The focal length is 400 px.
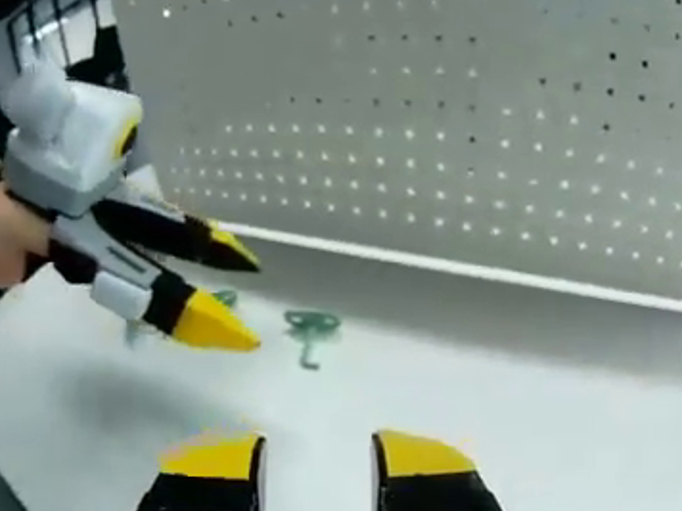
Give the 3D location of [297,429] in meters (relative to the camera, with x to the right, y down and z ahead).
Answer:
(-0.027, 0.113, 0.246)

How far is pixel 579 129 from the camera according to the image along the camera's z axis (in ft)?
0.812

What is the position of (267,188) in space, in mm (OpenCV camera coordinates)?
(-74, -68, 402)

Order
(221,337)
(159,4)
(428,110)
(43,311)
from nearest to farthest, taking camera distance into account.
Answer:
1. (221,337)
2. (428,110)
3. (159,4)
4. (43,311)

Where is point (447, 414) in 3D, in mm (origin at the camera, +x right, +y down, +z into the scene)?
(70, 104, 245)

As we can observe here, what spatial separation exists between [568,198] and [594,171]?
32 mm

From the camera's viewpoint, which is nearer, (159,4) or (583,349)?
(583,349)

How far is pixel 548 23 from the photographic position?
215mm

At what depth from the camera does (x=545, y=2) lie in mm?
208

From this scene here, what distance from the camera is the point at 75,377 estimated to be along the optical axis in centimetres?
28.4

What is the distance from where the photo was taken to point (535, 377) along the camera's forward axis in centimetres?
25.7

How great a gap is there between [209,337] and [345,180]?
203 millimetres

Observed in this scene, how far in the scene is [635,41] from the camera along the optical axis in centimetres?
19.2

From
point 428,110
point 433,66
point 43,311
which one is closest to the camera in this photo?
point 433,66

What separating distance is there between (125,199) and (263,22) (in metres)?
0.188

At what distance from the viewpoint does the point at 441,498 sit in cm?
7.3

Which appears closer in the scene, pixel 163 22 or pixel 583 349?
pixel 583 349

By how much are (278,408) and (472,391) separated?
0.132m

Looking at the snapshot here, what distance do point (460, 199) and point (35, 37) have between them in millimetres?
6148

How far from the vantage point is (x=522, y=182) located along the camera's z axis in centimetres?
29.2

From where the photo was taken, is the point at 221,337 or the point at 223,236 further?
the point at 223,236

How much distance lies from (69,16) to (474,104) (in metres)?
5.913

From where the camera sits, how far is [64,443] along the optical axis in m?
0.230
